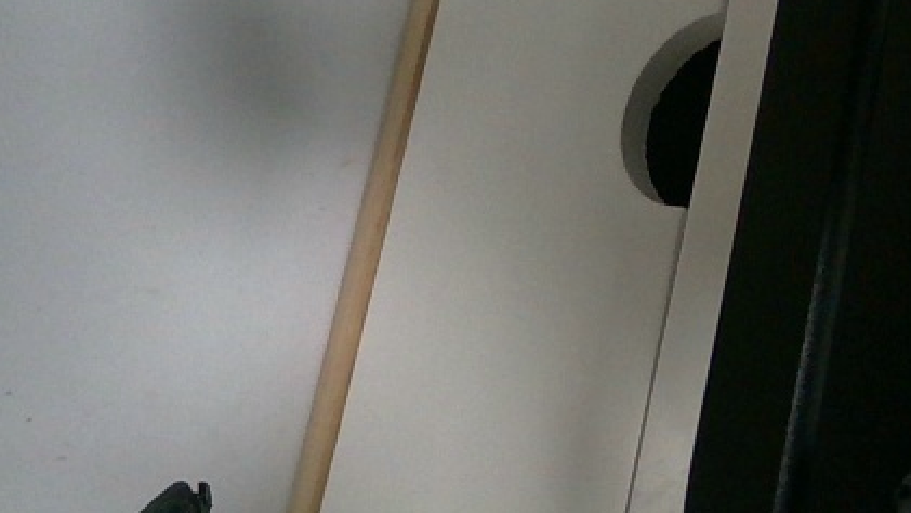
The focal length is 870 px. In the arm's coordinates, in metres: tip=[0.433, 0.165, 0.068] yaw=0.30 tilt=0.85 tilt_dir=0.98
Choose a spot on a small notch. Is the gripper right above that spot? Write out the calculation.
Small notch: pixel (678, 124)
Where the gripper would land: (82, 363)
Error right in the picture ≈ 0.074 m
Error up in the picture ≈ 0.054 m
Picture right, in the arm's axes = (cos(yaw), sin(yaw)) = (cos(0.30), sin(0.30)) = (0.955, 0.296)
Picture up, in the arm's axes = (-sin(yaw), cos(yaw)) = (-0.296, 0.955)
Move = error right × picture right + error up × picture up = 0.074 × (0.955, 0.296) + 0.054 × (-0.296, 0.955) = (0.055, 0.073) m
New position = tip + move = (0.433, 0.165) + (0.055, 0.073) = (0.488, 0.238) m
Length of the move = √(0.055² + 0.073²) = 0.091 m
Lined up (within 0.02 m)? 0.091 ≥ 0.02, so no
